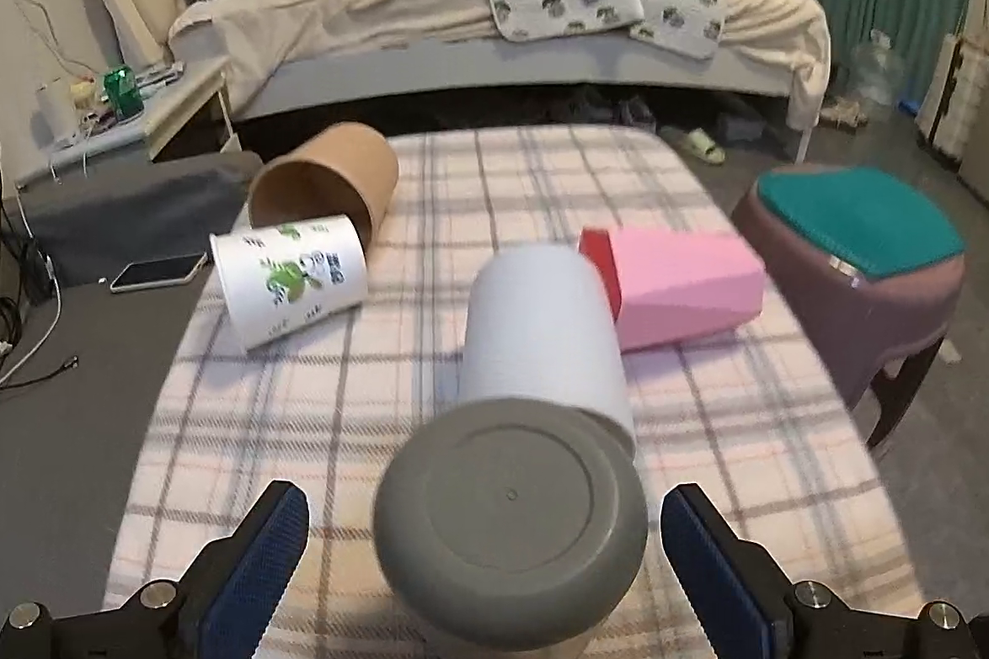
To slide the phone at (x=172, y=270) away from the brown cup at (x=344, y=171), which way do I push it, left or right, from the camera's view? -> left
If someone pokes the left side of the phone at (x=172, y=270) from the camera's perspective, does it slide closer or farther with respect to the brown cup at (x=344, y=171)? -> closer
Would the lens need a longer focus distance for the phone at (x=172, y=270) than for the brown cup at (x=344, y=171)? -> yes
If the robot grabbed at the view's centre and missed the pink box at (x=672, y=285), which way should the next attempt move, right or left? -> right
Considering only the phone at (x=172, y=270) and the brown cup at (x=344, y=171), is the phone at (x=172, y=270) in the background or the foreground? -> the background
